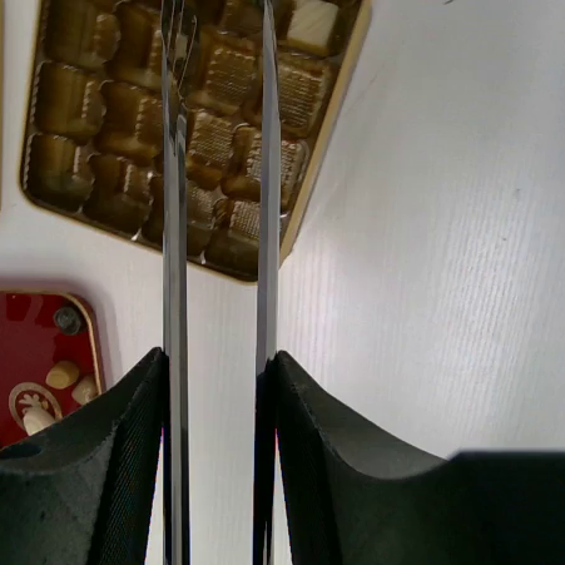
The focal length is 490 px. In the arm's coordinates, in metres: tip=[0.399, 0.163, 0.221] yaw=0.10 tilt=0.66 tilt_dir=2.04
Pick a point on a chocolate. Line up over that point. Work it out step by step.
Chocolate: pixel (313, 25)
Spot straight below the gripper: (304, 252)
Offset right in the image ≈ 0.002 m
Offset up in the image ≈ 0.134 m
Image right, in the arm's axes = (cos(yaw), sin(yaw)) = (cos(0.10), sin(0.10)) = (0.995, 0.100)
Image up, in the arm's axes = (-sin(yaw), cos(yaw)) = (-0.100, 0.995)
Move = offset right × image right + offset up × image up = 0.002 × (0.995, 0.100) + 0.134 × (-0.100, 0.995) = (-0.011, 0.134) m
New position = tip + move = (0.399, 0.163) + (-0.011, 0.134) = (0.388, 0.297) m
Distance to move = √((-0.011)² + 0.134²) = 0.134 m
Lined up already (within 0.02 m)? 0.134 ≥ 0.02, so no
